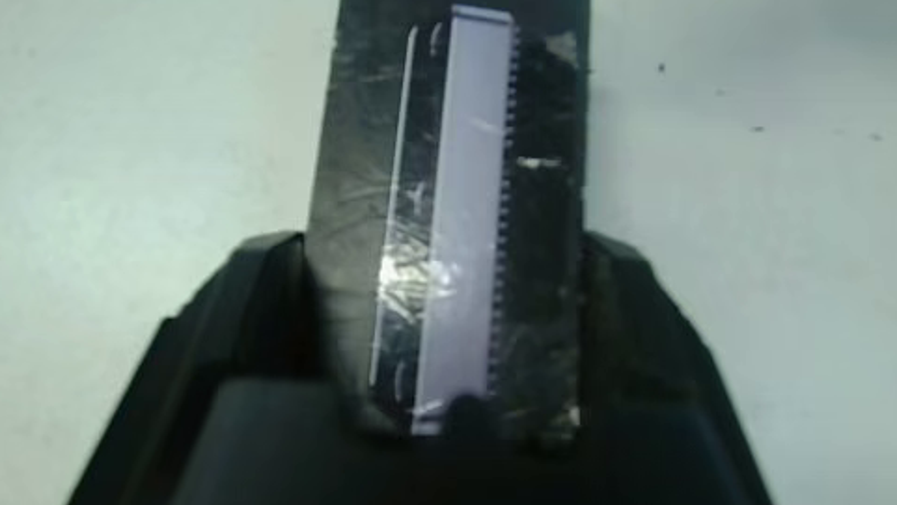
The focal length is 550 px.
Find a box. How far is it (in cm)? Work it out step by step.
Location: (450, 168)
Edge pixels: (313, 193), (580, 201)
Apparent size = sqrt((580 - 313)^2 + (201 - 193)^2) = 267 px
Actual size ≈ 4.8 cm
Distance from the camera = focal length * actual size / apparent size = 550 * 4.8 / 267 = 9.9 cm
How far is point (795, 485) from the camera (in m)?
0.12
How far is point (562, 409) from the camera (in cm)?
8.9
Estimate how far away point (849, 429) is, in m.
0.13
